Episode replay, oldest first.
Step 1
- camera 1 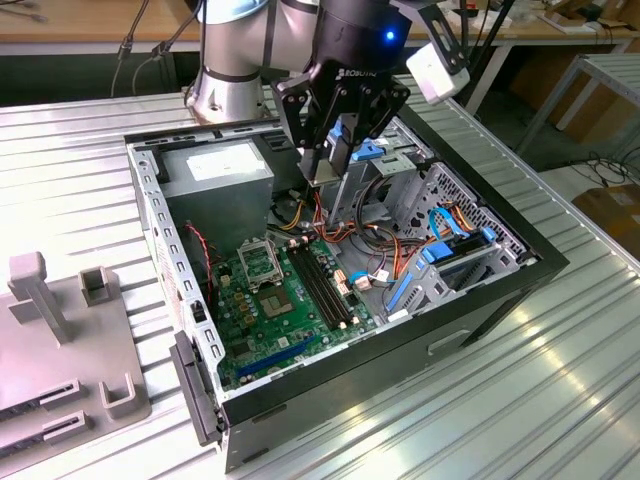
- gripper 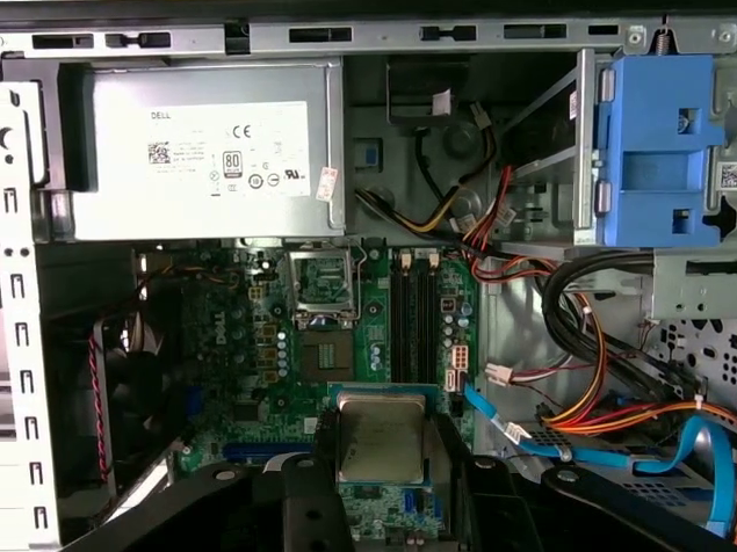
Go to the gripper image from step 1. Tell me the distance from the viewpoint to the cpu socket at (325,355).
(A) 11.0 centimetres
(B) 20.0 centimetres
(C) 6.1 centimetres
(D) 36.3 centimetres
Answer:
(D)
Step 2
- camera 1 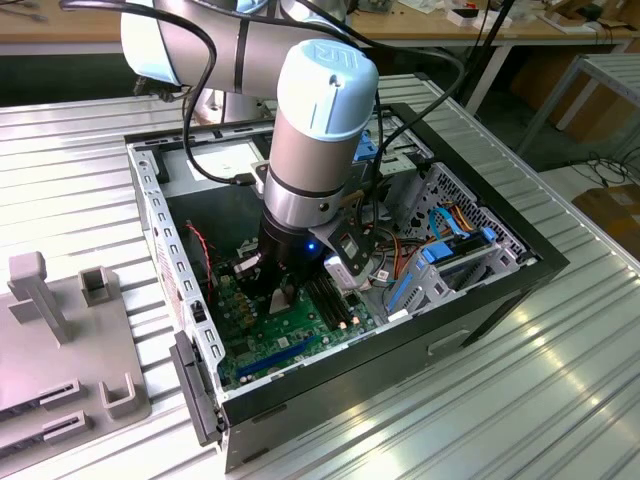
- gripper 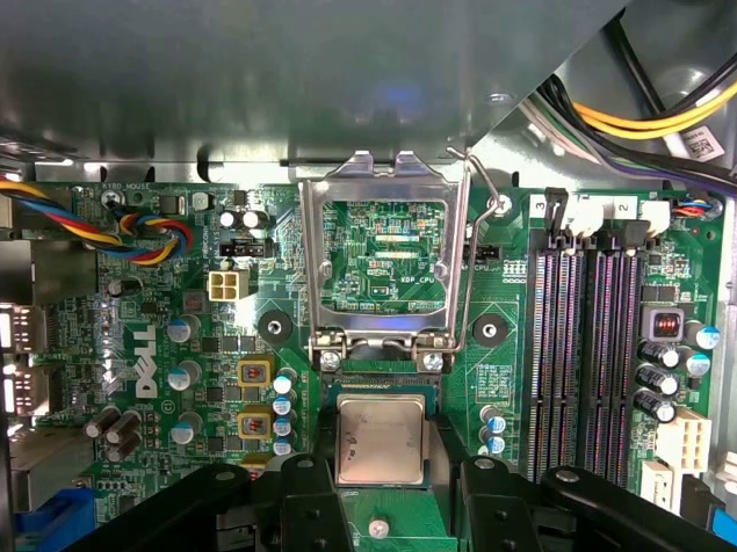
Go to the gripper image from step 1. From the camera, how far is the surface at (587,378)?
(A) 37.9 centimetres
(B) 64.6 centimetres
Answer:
(A)
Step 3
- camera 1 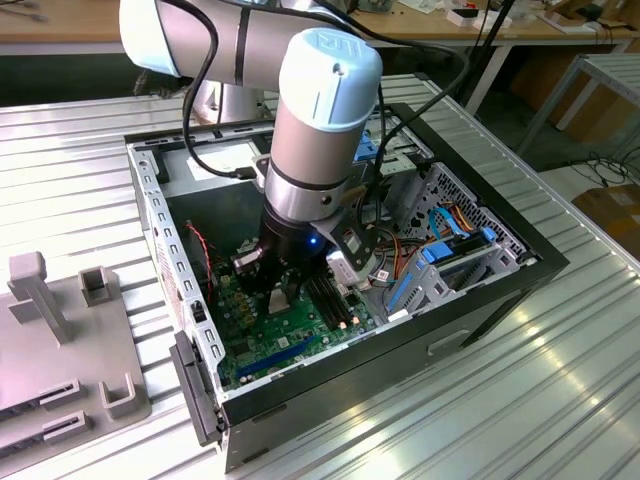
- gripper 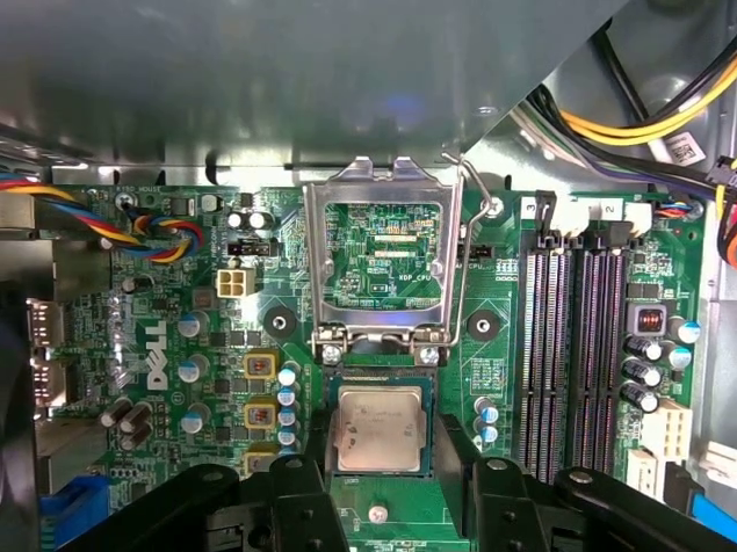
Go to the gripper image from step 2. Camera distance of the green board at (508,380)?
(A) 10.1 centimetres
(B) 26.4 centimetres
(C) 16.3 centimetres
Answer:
(C)
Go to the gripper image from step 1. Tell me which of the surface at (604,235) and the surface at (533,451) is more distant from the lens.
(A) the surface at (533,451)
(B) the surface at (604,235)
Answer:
(A)
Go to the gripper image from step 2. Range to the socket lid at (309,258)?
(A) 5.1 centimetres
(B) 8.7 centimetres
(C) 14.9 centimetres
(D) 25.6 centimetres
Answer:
(C)
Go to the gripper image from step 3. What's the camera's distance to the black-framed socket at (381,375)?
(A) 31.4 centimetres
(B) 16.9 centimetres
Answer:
(B)
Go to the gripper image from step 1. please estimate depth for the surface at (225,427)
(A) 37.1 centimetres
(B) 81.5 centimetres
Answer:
(A)
